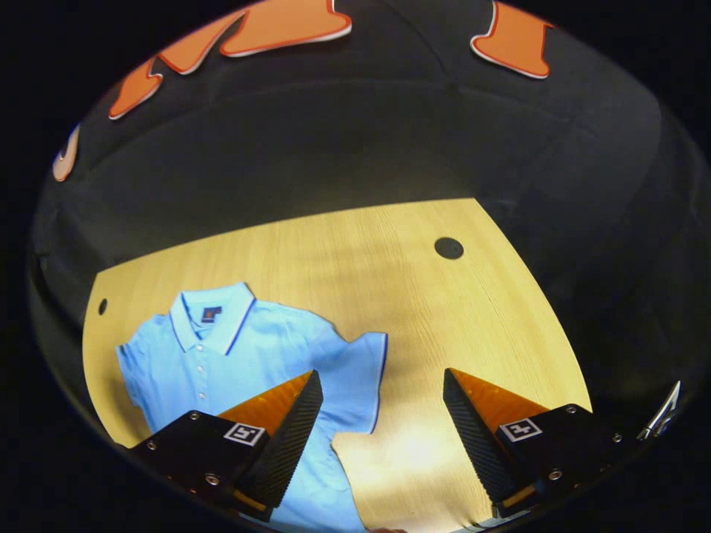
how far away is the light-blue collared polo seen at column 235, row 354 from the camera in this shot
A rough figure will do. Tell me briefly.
The depth is 0.27 m.

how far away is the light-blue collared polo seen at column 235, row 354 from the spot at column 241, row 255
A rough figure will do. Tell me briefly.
Roughly 0.21 m.

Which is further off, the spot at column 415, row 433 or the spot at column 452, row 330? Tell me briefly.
That's the spot at column 452, row 330.

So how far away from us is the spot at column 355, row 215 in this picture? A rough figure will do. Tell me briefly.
Its depth is about 0.46 m.

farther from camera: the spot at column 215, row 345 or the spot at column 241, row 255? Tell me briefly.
The spot at column 241, row 255 sits farther back.

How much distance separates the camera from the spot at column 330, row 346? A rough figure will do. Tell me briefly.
0.28 m or so.

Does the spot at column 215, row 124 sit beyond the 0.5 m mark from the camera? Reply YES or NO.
NO

